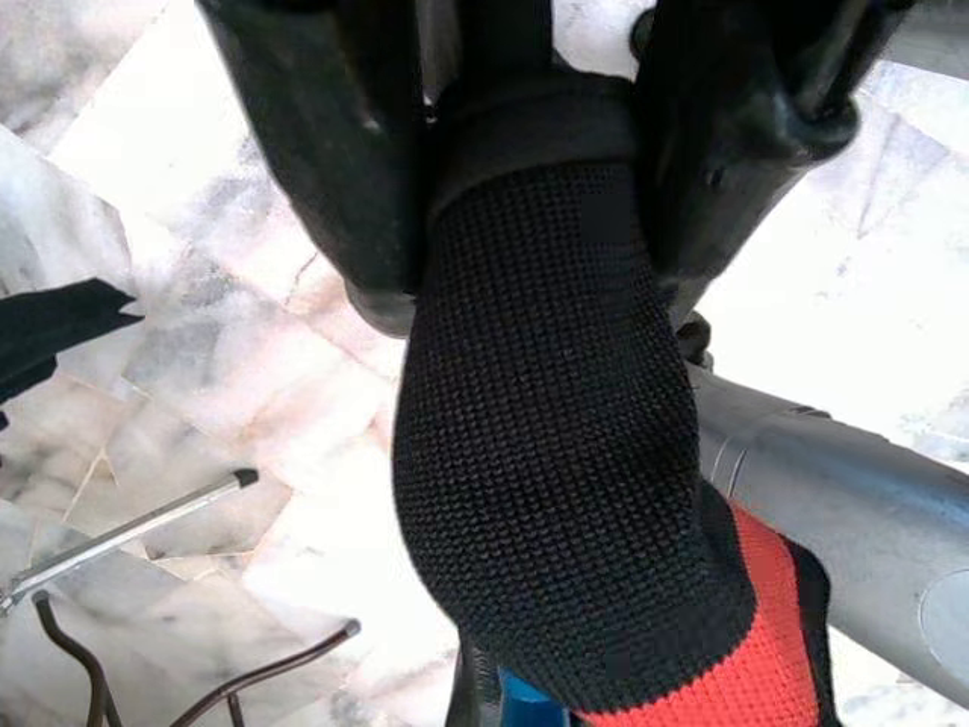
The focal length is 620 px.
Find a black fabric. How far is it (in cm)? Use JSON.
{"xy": [553, 506], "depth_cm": 5.9}
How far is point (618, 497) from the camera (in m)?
0.06
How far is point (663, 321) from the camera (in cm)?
6.8
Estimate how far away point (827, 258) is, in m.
0.83
